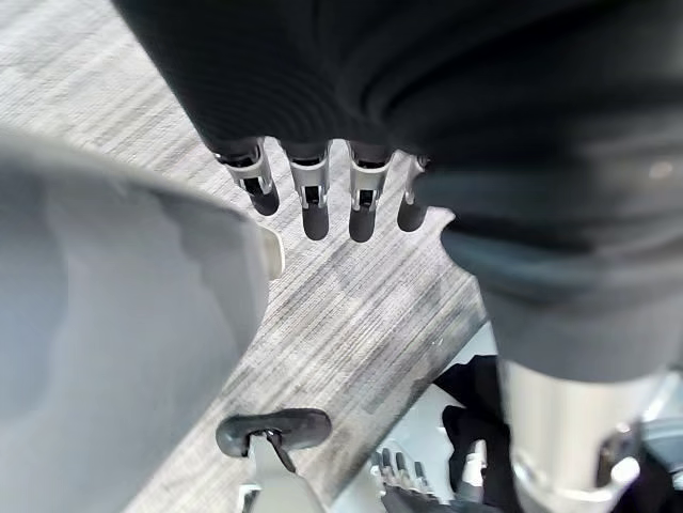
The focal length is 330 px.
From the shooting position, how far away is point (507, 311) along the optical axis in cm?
7.8

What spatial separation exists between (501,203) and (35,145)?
0.147 meters

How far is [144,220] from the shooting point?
132 millimetres

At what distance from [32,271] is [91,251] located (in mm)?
18

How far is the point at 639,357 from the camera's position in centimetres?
7.1

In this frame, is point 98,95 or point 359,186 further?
point 98,95

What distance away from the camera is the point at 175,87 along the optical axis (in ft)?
0.259

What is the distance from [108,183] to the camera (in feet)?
0.411

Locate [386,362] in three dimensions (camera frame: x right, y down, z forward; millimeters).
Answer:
(66, 153, 582)

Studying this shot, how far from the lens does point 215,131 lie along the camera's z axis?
0.093 m

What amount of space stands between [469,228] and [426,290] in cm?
52.5

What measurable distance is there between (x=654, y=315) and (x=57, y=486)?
7.04 inches

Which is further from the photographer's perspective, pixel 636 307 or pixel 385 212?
pixel 385 212

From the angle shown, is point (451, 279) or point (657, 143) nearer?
point (657, 143)

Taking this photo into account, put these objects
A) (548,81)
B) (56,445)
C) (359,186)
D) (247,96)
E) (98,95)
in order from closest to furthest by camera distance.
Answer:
(548,81), (247,96), (56,445), (359,186), (98,95)

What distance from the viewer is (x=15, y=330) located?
96mm

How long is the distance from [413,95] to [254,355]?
0.503 meters

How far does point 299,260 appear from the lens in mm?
519

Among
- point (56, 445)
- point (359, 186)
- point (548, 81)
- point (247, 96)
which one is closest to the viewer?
point (548, 81)

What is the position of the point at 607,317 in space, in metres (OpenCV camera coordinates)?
(0.051, 0.008, 0.066)

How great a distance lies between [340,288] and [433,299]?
0.571 feet

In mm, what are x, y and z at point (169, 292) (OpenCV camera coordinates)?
(-76, 7, 142)

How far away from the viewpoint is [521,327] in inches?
3.07
